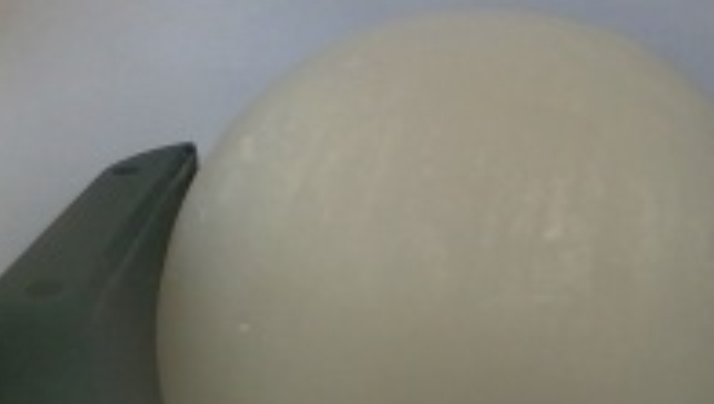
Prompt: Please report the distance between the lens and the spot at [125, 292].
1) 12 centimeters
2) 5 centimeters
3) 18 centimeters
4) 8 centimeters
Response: 4

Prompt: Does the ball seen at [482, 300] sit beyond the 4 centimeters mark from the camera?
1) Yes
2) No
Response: 1

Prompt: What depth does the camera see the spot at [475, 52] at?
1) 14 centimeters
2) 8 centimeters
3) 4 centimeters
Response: 2

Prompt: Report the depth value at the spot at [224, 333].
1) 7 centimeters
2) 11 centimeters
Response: 1

